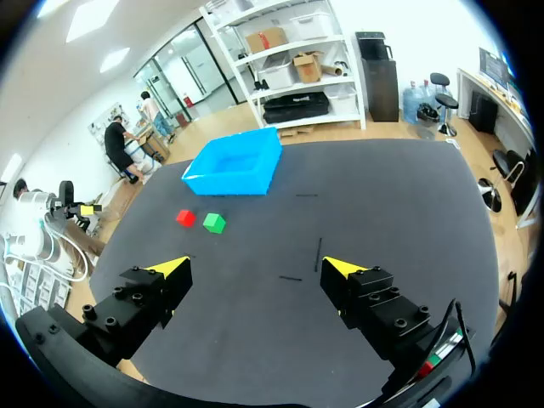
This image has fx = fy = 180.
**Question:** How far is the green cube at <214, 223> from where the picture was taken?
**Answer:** The camera is 35.0 centimeters from the green cube at <214, 223>.

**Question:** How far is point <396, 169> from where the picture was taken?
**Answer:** The camera is 29.4 centimeters from point <396, 169>.

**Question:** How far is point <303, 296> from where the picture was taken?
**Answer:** The camera is 22.6 centimeters from point <303, 296>.

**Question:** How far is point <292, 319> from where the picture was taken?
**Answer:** The camera is 20.8 centimeters from point <292, 319>.

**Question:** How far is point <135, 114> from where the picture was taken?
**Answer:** The camera is 338.4 centimeters from point <135, 114>.

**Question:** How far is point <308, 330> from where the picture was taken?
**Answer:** The camera is 19.0 centimeters from point <308, 330>.

